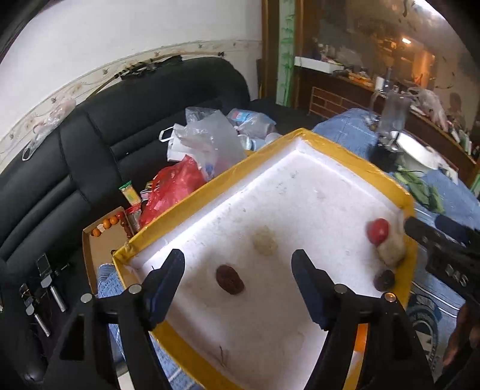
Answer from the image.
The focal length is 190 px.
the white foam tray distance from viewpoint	5 inches
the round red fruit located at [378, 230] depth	7 inches
